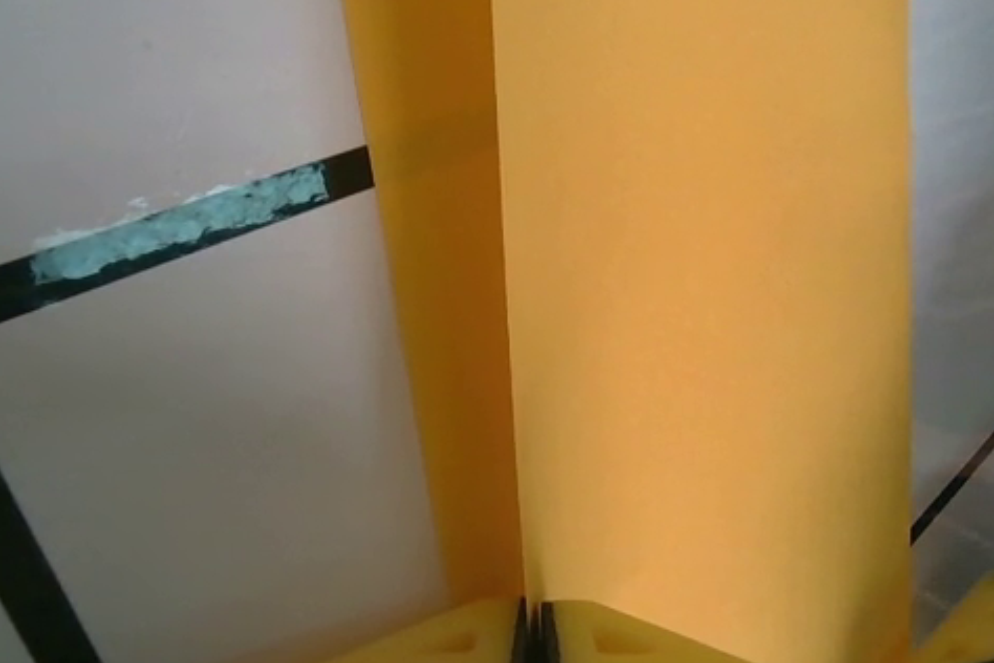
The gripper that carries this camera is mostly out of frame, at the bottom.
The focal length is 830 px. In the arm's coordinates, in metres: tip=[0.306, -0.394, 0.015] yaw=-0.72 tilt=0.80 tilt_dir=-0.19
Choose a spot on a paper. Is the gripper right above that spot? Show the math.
Paper: pixel (701, 246)
Where the gripper would land: (520, 627)
Error right in the image ≈ 0.027 m
Error up in the image ≈ 0.044 m
Image right, in the arm's axes = (cos(yaw), sin(yaw)) = (cos(-0.72), sin(-0.72)) = (0.752, -0.659)
Image up, in the arm's axes = (-sin(yaw), cos(yaw)) = (0.659, 0.752)
Move = error right * image right + error up * image up = 0.027 * (0.752, -0.659) + 0.044 * (0.659, 0.752) = (0.049, 0.015) m
Target = tip + move = (0.306, -0.394) + (0.049, 0.015) = (0.355, -0.379) m
Distance to move = sqrt(0.049^2 + 0.015^2) = 0.051 m
Lined up (within 0.02 m)? 0.051 >= 0.02, so no
